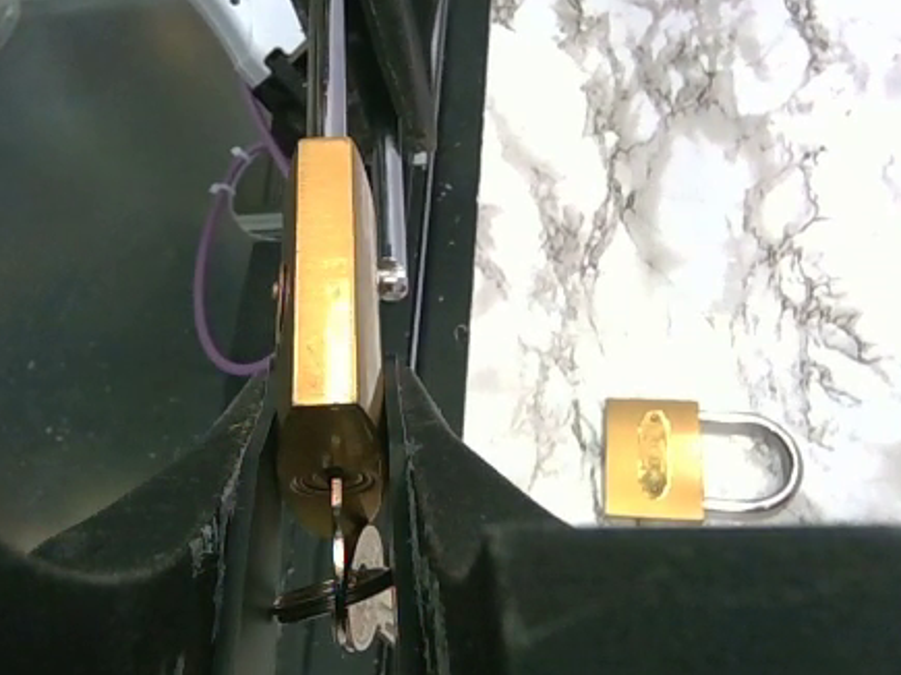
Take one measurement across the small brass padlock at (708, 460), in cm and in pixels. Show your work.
Physical size ≈ 10.0 cm
Endpoints: (605, 460), (800, 460)
Apparent size = 800 - 605 = 195 px
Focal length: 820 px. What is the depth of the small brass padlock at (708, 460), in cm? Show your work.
Distance from the camera = focal length · physical size / apparent size = 820 · 10.0 / 195 = 42.1 cm
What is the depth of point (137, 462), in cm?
53.9
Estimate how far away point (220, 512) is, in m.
0.090
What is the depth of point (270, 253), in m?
0.589
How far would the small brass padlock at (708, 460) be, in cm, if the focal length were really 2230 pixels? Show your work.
Distance from the camera = focal length · physical size / apparent size = 2230 · 10.0 / 195 = 114.4 cm
